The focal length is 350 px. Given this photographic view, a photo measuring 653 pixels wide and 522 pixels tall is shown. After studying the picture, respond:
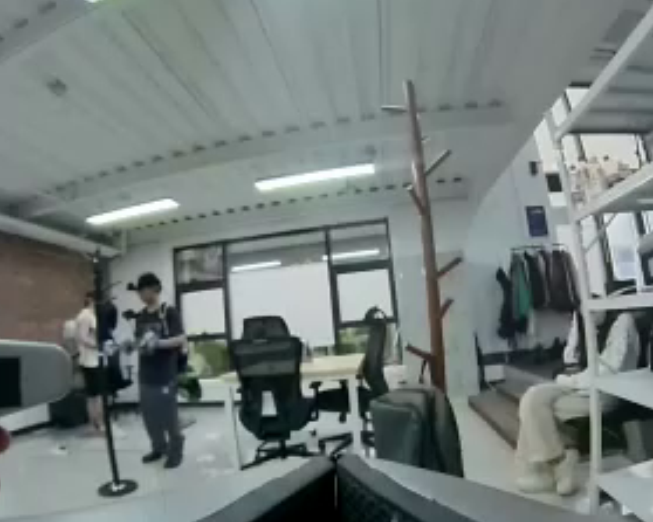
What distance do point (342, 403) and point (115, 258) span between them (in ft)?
13.946

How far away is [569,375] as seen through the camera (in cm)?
162.8

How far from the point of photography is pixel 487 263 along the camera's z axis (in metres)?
4.182

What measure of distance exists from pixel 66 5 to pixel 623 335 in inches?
131.83

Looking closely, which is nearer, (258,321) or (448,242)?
(258,321)

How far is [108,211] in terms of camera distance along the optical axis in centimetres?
359.2

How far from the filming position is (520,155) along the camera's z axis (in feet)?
14.516

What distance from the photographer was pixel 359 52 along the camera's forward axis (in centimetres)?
224.1

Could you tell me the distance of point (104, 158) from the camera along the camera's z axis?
310.6 centimetres

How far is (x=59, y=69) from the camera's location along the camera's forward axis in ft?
6.252

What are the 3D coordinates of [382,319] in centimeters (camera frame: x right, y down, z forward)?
(42.3, 43.8, 260.9)

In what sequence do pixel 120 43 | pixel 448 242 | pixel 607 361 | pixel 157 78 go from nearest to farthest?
1. pixel 607 361
2. pixel 120 43
3. pixel 157 78
4. pixel 448 242

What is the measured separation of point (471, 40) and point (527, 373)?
3.072m

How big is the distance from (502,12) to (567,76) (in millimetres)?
904

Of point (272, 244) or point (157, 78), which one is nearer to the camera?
point (157, 78)

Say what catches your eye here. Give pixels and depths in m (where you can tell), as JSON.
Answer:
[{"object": "coat rack", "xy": [429, 242]}, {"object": "backpack", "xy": [413, 429], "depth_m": 0.677}]

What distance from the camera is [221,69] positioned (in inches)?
89.52

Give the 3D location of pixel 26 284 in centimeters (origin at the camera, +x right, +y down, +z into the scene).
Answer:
(-359.1, 22.1, 352.9)
